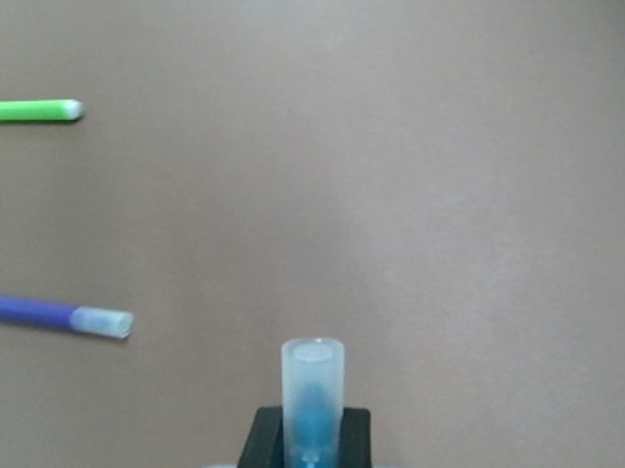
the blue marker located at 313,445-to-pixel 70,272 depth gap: 10.9 in
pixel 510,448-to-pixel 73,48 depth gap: 9.2 in
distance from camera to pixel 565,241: 13.0 in
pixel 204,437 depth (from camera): 13.5 in
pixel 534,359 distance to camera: 12.1 in
